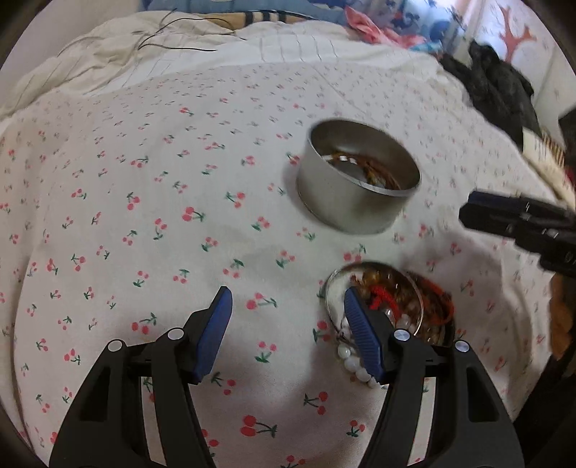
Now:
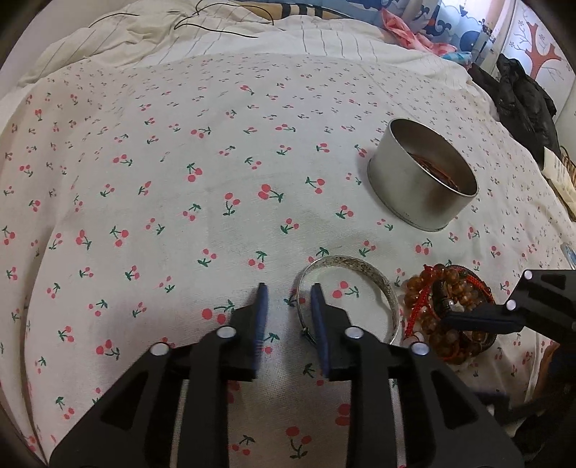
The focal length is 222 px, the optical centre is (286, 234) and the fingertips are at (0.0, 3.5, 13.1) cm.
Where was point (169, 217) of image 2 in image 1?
[113, 244]
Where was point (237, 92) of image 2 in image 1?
[178, 115]
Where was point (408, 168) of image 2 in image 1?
[326, 172]
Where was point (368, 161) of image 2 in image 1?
[298, 168]
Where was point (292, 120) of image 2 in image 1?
[225, 137]
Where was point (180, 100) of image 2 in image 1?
[127, 130]
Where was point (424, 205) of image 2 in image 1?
[353, 209]
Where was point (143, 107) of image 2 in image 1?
[97, 140]
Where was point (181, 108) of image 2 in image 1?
[127, 139]
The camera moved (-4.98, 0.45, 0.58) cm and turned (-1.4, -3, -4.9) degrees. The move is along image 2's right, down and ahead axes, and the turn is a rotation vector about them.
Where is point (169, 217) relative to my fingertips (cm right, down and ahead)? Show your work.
In image 1: (113, 244)
Lens distortion: too large to triangulate
Estimated depth ~ 14.0 cm
Right of the camera ~ -8.2 cm
Down from the camera ~ -1.2 cm
From the fingertips = (right, down, depth) - fingertips = (-8.2, -1.2, 14.0) - (0.0, 3.5, 13.1) = (-8.2, -4.7, 0.9) cm
Between the fingers? no
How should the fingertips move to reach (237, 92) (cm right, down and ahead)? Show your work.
In image 1: (178, 115)
Lens distortion: too large to triangulate
Estimated depth ~ 21.9 cm
Right of the camera ~ -5.8 cm
Down from the camera ~ -16.8 cm
From the fingertips = (right, down, depth) - fingertips = (-5.8, -16.8, 21.9) - (0.0, 3.5, 13.1) = (-5.8, -20.3, 8.8) cm
Between the fingers? no
